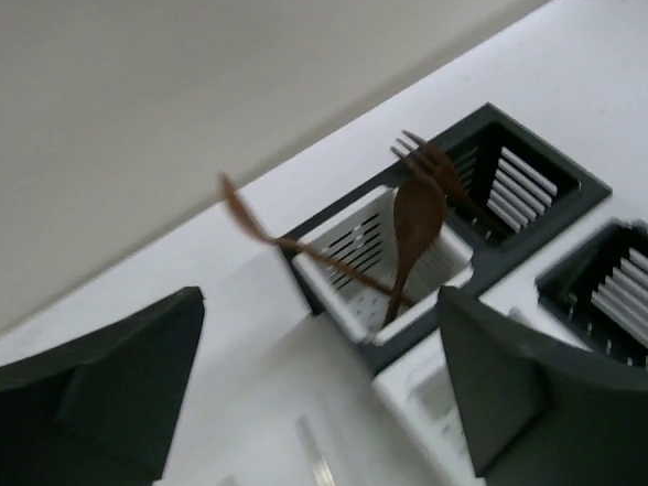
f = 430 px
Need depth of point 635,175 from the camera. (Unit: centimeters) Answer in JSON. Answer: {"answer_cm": 41.2}
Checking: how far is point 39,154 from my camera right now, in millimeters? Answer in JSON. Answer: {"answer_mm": 336}
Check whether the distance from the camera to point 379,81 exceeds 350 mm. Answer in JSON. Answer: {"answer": true}
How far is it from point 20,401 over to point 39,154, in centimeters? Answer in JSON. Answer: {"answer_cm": 33.5}
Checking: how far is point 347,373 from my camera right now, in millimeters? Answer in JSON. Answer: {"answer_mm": 362}
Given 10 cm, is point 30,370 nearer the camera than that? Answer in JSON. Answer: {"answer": true}
